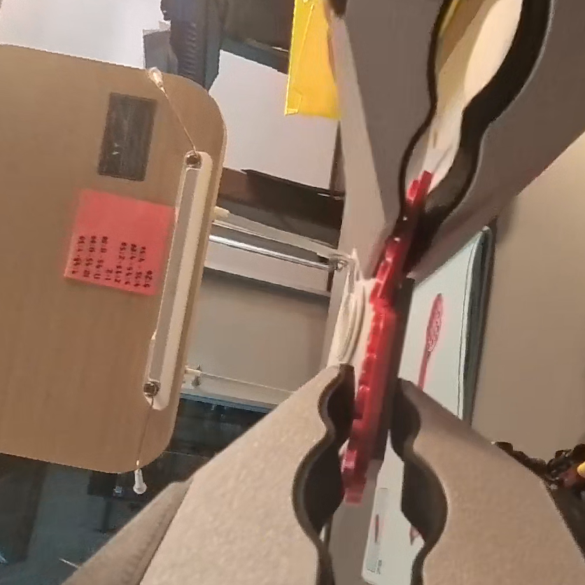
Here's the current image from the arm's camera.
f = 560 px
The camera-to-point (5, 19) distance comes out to 217.5 in.
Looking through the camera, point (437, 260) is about 6.2 in away.
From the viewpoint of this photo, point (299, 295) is 181.4 in away.
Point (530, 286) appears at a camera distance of 9.4 in.
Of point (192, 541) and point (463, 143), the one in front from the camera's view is point (192, 541).
